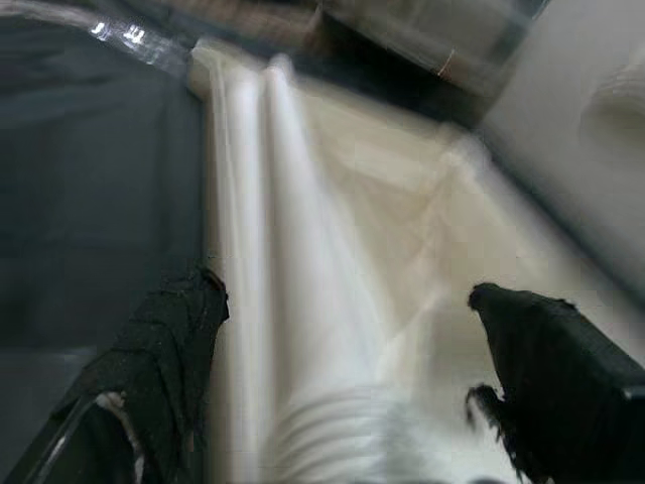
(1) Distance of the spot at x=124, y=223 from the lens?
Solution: 24.4 centimetres from the camera.
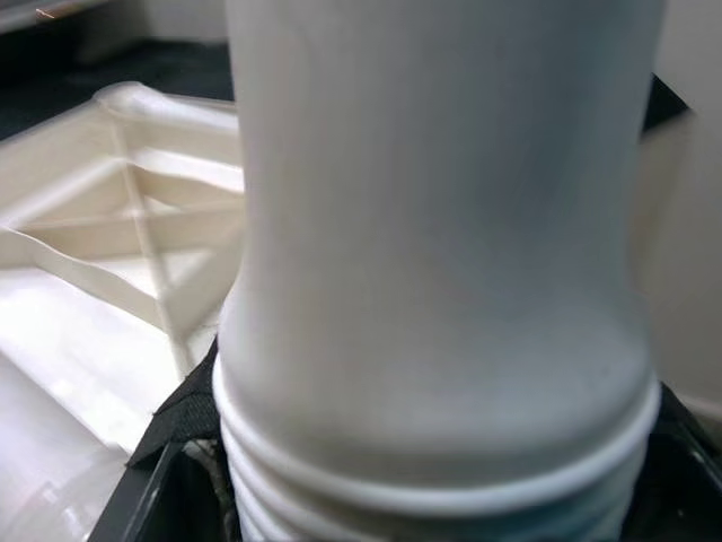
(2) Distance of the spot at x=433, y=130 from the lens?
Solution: 5.5 centimetres from the camera.
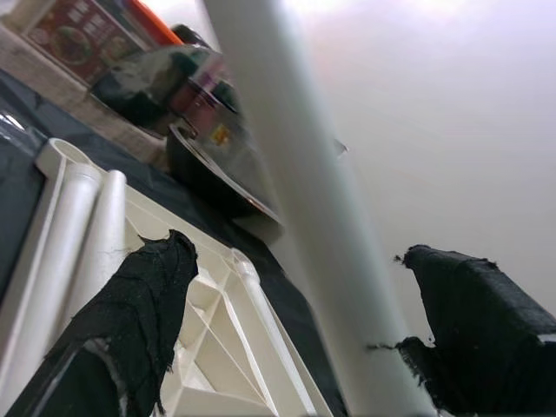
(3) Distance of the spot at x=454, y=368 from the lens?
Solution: 7.5 centimetres from the camera.
